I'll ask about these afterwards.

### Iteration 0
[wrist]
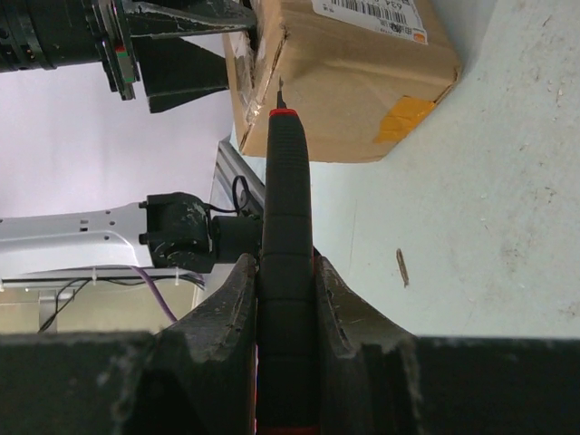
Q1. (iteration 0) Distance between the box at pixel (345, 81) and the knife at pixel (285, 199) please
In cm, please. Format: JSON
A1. {"answer_cm": 11.1}


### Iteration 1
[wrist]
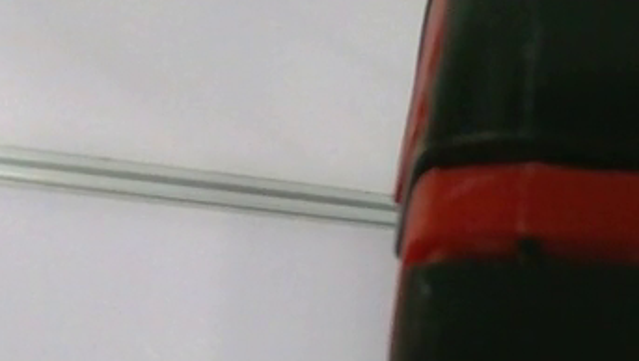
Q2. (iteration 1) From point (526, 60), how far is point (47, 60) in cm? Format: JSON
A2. {"answer_cm": 74.4}

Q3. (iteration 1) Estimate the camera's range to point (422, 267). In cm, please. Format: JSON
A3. {"answer_cm": 5.1}

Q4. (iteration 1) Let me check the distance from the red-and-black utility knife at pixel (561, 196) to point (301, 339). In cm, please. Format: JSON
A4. {"answer_cm": 82.7}

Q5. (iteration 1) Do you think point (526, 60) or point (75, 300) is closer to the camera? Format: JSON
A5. {"answer": "point (526, 60)"}

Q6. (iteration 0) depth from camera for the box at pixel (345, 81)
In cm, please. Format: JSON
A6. {"answer_cm": 21.6}

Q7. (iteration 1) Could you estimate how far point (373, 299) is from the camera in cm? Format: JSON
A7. {"answer_cm": 88.5}

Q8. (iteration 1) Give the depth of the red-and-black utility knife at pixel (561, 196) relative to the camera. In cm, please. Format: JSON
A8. {"answer_cm": 4.8}

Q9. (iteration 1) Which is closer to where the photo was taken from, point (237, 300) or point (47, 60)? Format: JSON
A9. {"answer": "point (47, 60)"}

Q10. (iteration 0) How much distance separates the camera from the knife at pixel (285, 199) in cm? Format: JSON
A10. {"answer_cm": 13.6}

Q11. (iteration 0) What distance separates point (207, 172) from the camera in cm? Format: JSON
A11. {"answer_cm": 79.6}

